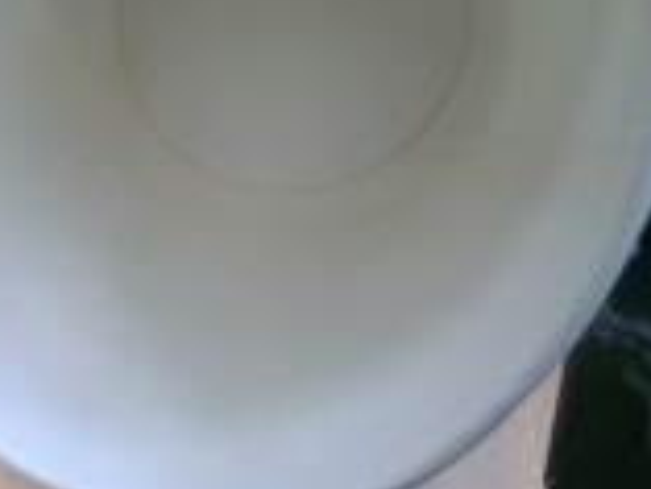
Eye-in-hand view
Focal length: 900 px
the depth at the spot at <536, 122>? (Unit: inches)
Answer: Estimated at 4.2 inches.
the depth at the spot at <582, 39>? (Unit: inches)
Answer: Estimated at 3.9 inches.
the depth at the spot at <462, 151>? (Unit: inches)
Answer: Estimated at 4.6 inches.
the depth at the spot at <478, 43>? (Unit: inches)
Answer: Estimated at 4.7 inches.
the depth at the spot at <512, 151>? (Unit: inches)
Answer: Estimated at 4.3 inches.
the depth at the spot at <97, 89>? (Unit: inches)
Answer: Estimated at 4.7 inches.
